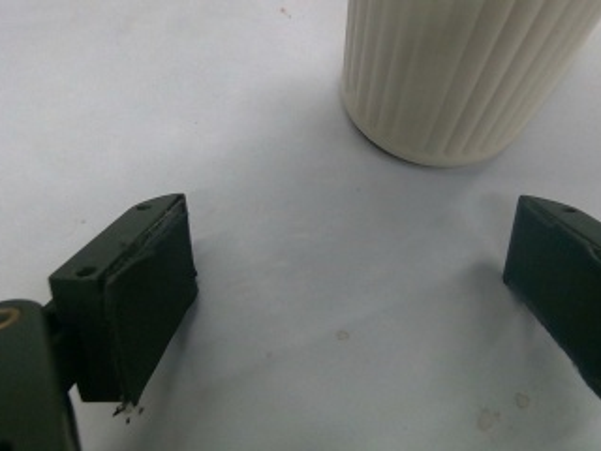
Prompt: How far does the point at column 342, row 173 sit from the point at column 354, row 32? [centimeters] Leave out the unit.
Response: 3.7

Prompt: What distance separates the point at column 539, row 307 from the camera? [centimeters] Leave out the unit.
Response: 7.9

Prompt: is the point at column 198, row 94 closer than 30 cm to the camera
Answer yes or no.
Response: yes

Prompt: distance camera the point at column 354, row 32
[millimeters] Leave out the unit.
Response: 103

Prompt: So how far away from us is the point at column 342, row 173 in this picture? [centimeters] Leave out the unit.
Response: 11.7

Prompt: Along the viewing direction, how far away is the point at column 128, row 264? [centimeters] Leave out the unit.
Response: 7.0

